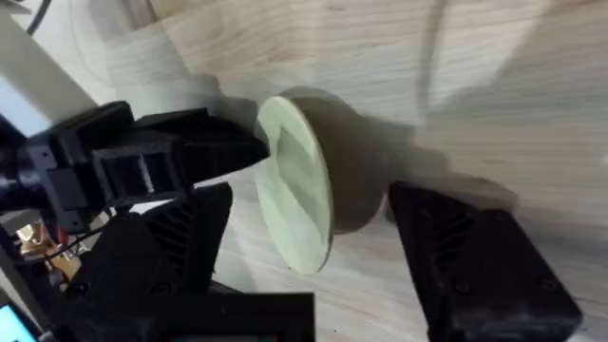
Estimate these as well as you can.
Compute the depth difference, the surface at (353, 111) minus the surface at (571, 111). In mm, please. Return JSON.
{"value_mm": 62}
The surface at (129, 82) and the surface at (353, 111): distance? In mm, please. Return JSON.
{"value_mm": 254}
At what distance from the camera does the surface at (345, 191) appear? In mm, please. Return JSON.
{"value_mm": 237}
How far off is the surface at (258, 142) from whoever took this picture? In mm, please. Return JSON.
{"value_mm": 243}
